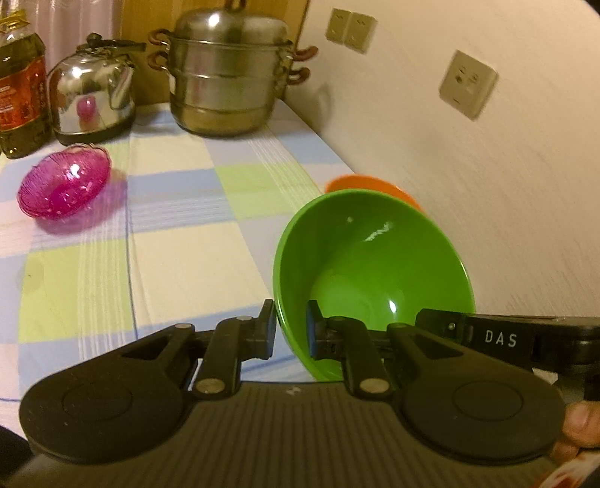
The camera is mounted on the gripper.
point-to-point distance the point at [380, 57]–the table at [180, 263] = 529mm.
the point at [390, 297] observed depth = 217mm.
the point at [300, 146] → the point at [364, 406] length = 631mm.
